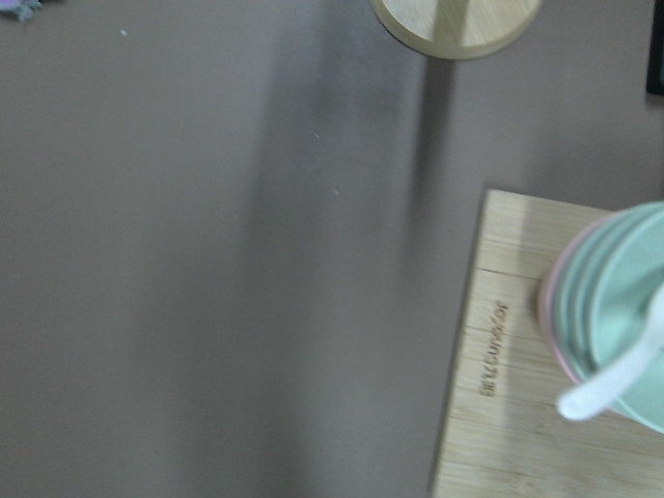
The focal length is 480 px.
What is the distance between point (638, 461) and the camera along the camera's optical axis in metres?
0.349

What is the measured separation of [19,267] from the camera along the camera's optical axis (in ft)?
1.207

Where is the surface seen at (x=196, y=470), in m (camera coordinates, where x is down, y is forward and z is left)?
(0.164, 0.353, 0.101)

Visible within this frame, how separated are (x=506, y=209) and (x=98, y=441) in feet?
1.154

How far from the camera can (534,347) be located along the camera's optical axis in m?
0.355

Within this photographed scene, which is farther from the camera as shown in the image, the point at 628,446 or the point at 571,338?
the point at 628,446

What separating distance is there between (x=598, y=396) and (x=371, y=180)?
0.701 feet

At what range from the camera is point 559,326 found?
286 mm

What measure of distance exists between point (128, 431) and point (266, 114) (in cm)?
26.3

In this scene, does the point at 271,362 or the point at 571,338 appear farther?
the point at 271,362

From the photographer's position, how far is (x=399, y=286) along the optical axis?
1.208 ft

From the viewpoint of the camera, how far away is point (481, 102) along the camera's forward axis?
385mm

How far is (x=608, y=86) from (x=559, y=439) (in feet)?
0.916

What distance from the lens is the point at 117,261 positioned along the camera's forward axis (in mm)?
369

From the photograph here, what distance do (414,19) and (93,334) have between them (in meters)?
0.348

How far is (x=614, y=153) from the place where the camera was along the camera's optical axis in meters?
0.381

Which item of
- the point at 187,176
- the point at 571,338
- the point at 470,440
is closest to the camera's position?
the point at 571,338

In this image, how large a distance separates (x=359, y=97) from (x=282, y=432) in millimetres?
266

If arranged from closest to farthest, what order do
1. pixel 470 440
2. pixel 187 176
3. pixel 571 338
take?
1. pixel 571 338
2. pixel 470 440
3. pixel 187 176

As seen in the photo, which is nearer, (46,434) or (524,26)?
(46,434)

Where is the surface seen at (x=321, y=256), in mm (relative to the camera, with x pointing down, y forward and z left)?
(7, 371, 9)

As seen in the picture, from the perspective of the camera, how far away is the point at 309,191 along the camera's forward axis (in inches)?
14.83

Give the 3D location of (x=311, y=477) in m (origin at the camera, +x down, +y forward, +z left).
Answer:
(0.170, 0.353, 0.016)
